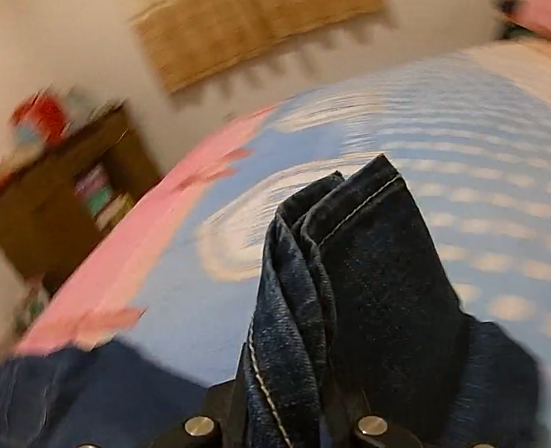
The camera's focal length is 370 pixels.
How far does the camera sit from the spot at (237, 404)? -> 3.3 inches
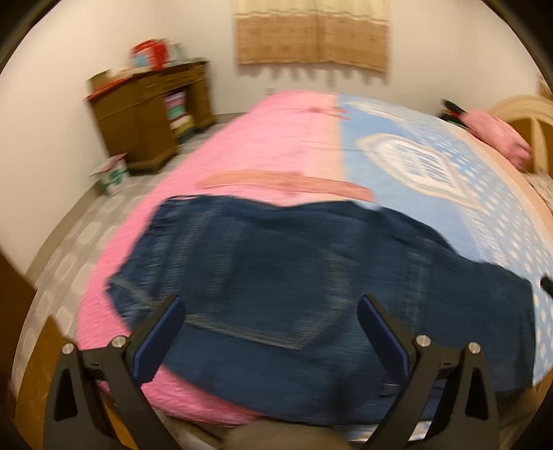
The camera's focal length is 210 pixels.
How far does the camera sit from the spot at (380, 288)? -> 7.7 inches
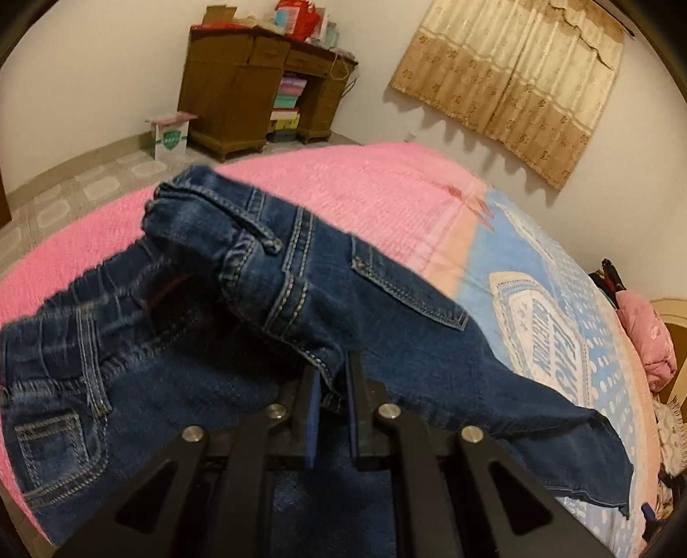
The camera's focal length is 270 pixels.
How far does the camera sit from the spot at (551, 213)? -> 62.7 inches
